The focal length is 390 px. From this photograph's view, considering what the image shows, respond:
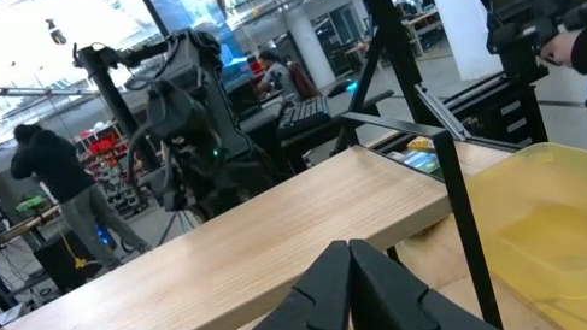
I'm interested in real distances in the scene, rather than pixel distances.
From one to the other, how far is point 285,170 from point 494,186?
76.9 centimetres

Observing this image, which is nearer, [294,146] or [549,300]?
[549,300]

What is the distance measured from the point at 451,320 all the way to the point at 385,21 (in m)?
0.72

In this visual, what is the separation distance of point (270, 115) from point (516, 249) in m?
0.96

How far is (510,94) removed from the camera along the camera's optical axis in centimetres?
76.9

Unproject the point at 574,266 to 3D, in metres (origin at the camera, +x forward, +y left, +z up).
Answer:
(0.314, -0.239, -0.087)

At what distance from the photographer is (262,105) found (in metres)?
1.45

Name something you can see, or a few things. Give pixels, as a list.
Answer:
- board (226,265)

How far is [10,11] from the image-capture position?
12.335 feet

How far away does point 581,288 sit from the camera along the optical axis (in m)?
0.24

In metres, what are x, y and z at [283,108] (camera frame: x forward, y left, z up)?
(1.322, 0.030, 0.186)

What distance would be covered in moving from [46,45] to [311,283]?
4.60 metres

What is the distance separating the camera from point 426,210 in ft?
0.71

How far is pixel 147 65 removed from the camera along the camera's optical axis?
1217 mm

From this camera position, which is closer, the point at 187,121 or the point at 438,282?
the point at 438,282

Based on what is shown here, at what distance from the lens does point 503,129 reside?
0.78 metres

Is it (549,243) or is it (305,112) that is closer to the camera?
(549,243)

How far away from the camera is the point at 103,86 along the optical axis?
1102 mm
